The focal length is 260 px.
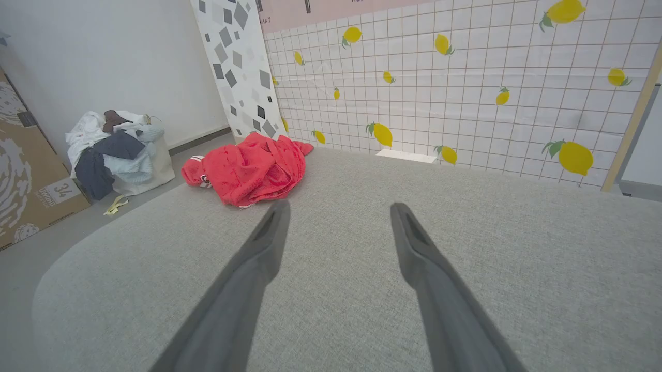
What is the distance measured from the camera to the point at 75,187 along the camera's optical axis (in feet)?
4.337

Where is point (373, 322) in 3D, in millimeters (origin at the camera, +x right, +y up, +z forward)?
(31, -107, 197)

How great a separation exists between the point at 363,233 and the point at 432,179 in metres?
0.152

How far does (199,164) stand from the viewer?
46.9cm

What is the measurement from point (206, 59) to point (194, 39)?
0.142m

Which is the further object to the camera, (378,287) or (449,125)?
(449,125)

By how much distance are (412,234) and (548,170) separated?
0.880 meters

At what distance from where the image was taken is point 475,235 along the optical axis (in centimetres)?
25.7

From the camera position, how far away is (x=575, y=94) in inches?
24.44

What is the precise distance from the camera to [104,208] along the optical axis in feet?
4.384

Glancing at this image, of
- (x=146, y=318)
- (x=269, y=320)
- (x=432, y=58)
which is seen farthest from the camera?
(x=432, y=58)

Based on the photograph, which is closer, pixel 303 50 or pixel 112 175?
pixel 303 50

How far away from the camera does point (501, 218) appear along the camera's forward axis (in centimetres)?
27.4

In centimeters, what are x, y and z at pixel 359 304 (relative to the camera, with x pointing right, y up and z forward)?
(2.2, -9.9, 21.1)

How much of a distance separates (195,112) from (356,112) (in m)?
1.421

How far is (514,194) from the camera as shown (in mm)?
313

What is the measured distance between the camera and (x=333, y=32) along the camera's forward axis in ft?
3.062

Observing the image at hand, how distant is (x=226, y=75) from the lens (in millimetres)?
1443

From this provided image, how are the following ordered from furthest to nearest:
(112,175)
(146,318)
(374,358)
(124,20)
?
(124,20) → (112,175) → (146,318) → (374,358)

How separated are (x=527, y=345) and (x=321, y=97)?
1076mm

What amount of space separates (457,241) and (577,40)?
0.677 m

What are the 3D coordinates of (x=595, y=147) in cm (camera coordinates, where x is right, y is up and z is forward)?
(68.0, 9.5, 64.1)

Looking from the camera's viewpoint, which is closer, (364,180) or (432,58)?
(364,180)
